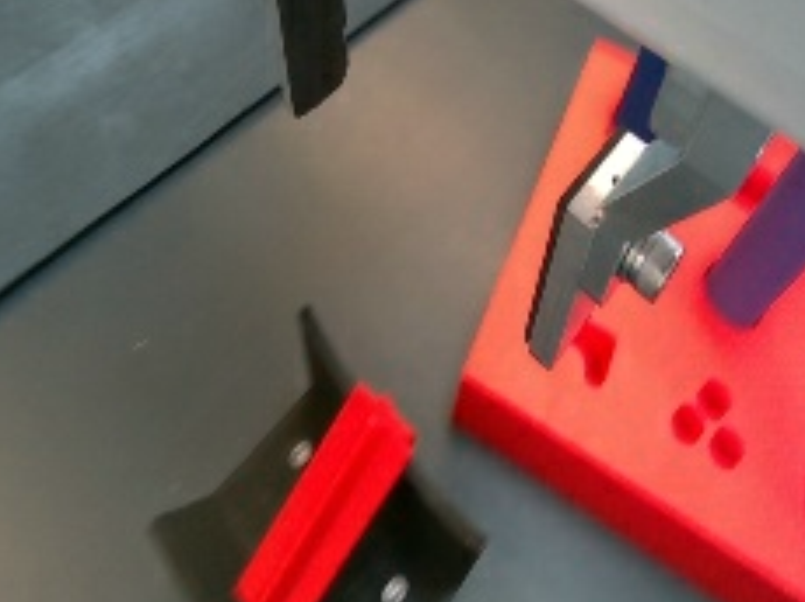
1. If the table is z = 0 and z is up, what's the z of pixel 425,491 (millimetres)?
It's 59 mm up.
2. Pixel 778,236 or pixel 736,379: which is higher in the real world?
Pixel 778,236 is higher.
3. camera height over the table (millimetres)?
It's 309 mm up.
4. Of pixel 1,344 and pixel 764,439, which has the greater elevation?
It's pixel 764,439.
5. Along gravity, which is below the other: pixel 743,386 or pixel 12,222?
Pixel 12,222 is lower.
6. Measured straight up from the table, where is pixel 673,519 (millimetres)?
Its height is 44 mm.
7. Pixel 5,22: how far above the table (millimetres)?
Its height is 76 mm.
